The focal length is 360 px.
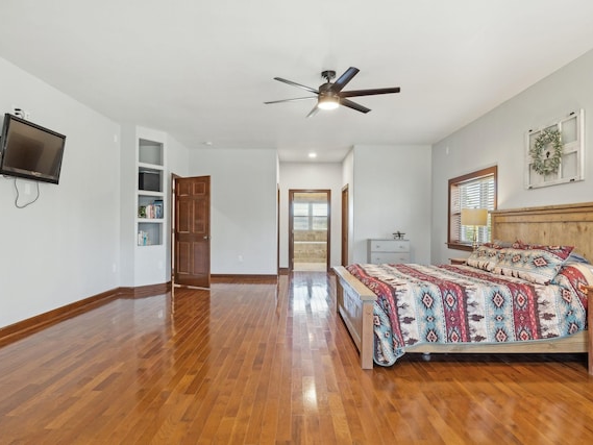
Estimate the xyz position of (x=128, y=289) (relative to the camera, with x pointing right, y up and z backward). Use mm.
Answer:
(-2614, -1040, -5606)

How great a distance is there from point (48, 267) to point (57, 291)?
349 millimetres

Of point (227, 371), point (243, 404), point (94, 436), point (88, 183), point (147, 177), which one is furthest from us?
point (147, 177)

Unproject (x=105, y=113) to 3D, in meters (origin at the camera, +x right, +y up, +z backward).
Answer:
(-2.68, 1.54, -5.05)

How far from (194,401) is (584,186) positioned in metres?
3.74

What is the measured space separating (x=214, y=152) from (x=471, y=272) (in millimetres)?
5396

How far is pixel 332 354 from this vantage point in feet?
10.2

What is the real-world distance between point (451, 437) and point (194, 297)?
441cm

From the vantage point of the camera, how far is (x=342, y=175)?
8641 millimetres

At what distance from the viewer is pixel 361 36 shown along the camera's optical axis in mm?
2953

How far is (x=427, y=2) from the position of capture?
2.52 meters

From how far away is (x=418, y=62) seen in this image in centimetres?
342

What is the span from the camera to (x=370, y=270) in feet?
13.0

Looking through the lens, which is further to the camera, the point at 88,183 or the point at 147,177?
the point at 147,177

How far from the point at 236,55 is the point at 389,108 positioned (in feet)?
7.57

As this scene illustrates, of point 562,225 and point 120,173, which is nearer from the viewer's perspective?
point 562,225

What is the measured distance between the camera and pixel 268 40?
3008 mm

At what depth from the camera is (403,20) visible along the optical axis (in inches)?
107

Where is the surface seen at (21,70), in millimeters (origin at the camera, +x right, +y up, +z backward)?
(-2792, 1543, -3644)

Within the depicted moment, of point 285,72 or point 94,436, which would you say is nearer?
point 94,436

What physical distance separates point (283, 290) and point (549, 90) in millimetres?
4539

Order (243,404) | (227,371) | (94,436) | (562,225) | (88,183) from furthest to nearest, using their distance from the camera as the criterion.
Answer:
(88,183) → (562,225) → (227,371) → (243,404) → (94,436)

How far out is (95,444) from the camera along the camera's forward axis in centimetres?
183
